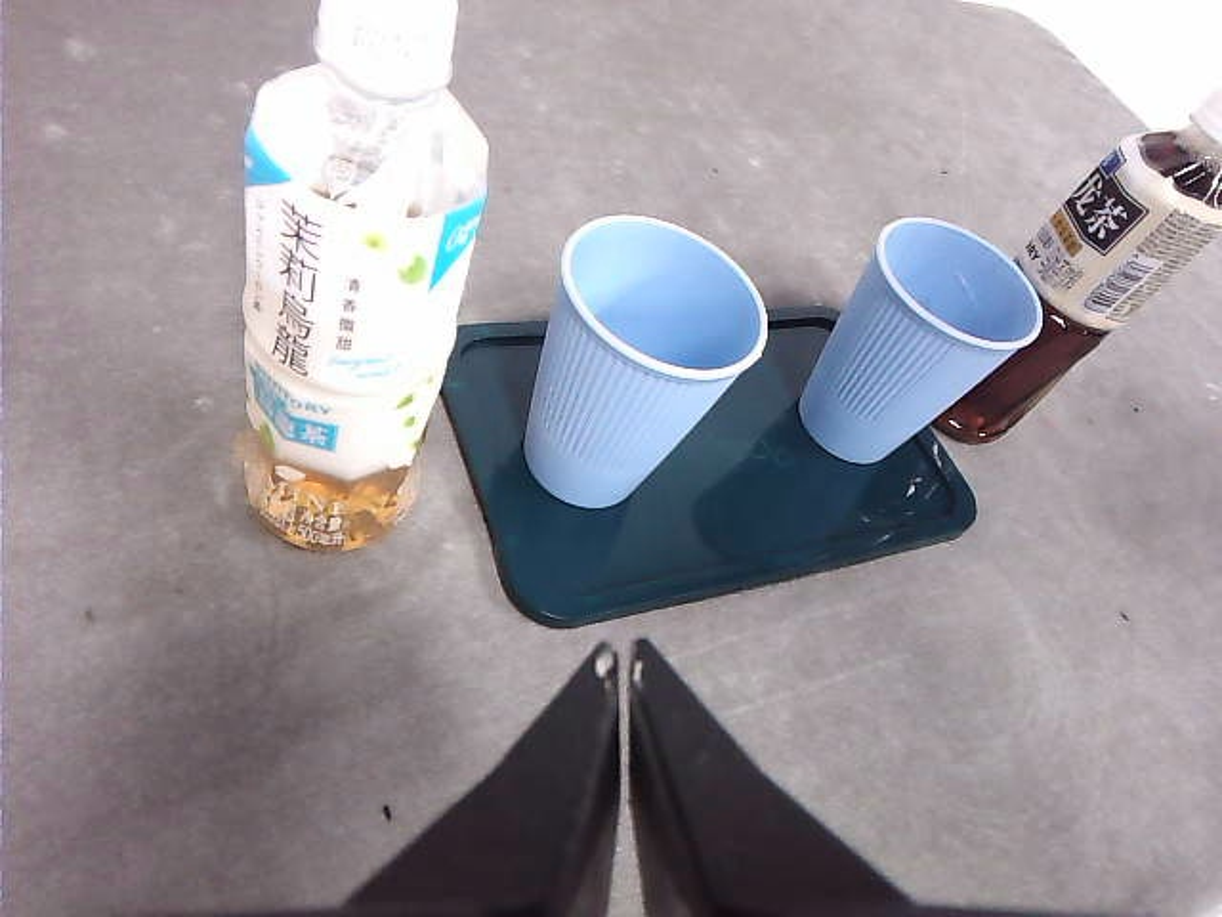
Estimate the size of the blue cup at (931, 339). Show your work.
Physical size: about 12.2 cm
Opposite edges: (871, 460), (981, 240)
Size in pixels = sqrt((981 - 871)^2 + (460 - 240)^2) = 246 px
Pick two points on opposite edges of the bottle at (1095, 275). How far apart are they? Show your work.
Physical size: about 6.1 cm
Opposite edges: (1045, 225), (1132, 312)
Size in pixels = sqrt((1132 - 1045)^2 + (312 - 225)^2) = 123 px
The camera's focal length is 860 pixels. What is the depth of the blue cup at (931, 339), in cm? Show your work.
Depth = focal length * physical size / size in pixels = 860 * 12.2 / 246 = 42.7 cm
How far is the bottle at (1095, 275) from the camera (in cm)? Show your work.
Depth = focal length * physical size / size in pixels = 860 * 6.1 / 123 = 42.7 cm
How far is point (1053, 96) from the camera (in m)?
0.883
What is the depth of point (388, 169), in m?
0.224
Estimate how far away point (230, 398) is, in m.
0.366
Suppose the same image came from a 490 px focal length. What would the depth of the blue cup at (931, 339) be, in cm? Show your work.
Depth = focal length * physical size / size in pixels = 490 * 12.2 / 246 = 24.3 cm
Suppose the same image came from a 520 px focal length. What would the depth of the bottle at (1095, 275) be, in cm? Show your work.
Depth = focal length * physical size / size in pixels = 520 * 6.1 / 123 = 25.8 cm
